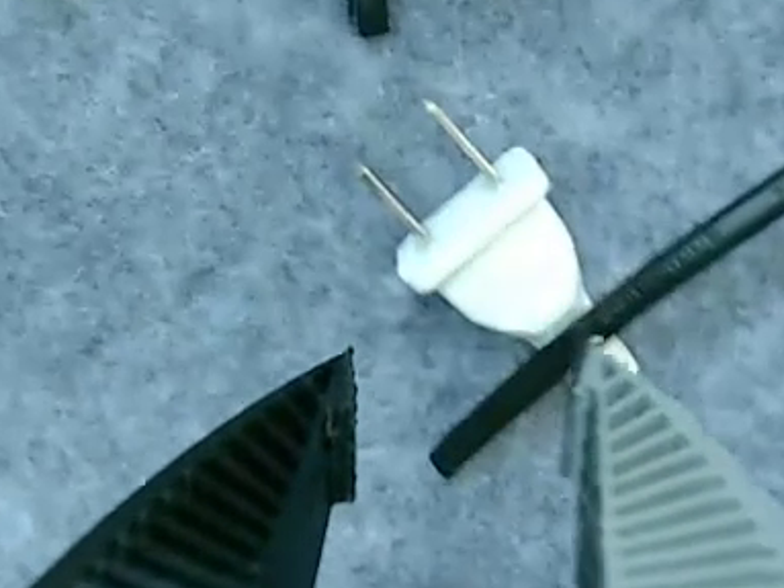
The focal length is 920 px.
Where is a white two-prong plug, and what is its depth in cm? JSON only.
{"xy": [496, 250], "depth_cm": 12.7}
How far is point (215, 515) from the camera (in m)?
0.097
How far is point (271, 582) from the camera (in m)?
0.091
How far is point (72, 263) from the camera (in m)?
0.143
